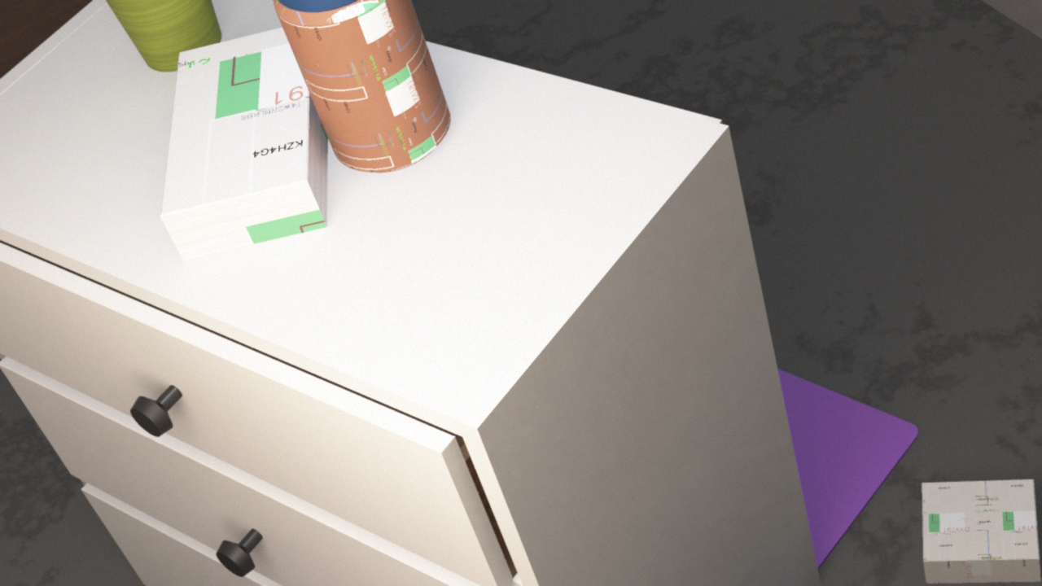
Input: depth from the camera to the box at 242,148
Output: 1018 millimeters.
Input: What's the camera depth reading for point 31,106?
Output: 1171 millimeters.
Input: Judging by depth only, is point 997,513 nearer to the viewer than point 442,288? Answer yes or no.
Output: No.
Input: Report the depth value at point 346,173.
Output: 1040 millimeters.
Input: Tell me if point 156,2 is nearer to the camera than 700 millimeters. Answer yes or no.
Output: No.
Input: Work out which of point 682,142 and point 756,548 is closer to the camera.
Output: Point 682,142.
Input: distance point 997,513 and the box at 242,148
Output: 618 millimeters.
